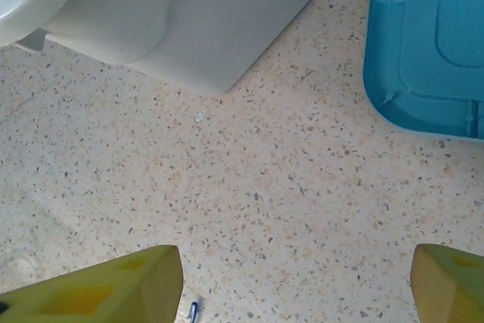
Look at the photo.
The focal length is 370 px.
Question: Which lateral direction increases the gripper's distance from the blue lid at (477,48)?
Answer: left

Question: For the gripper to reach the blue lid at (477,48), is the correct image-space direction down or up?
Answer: up

